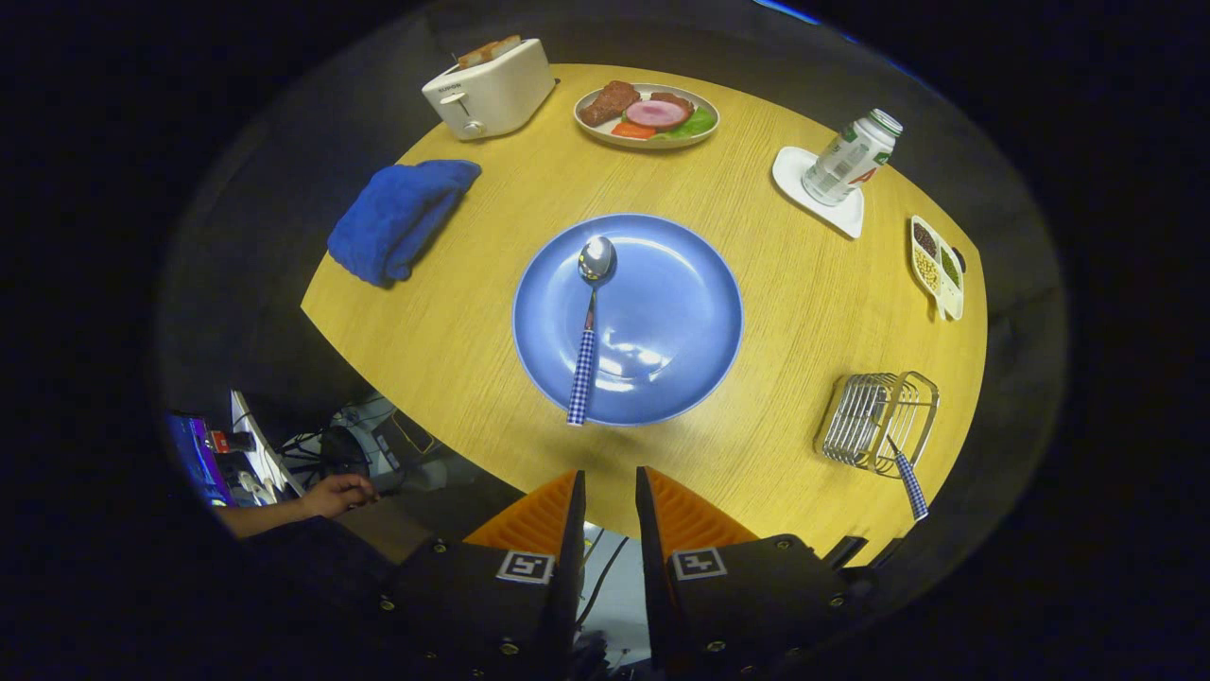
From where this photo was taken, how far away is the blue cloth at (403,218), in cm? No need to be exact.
Around 25 centimetres
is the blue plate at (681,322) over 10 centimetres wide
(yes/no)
Yes
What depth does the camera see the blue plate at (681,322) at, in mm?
Around 277 millimetres
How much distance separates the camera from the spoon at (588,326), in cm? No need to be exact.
Around 27 centimetres
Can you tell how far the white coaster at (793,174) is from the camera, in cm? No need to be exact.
Around 29 centimetres
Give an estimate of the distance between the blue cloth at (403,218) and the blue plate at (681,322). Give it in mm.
Around 324 millimetres
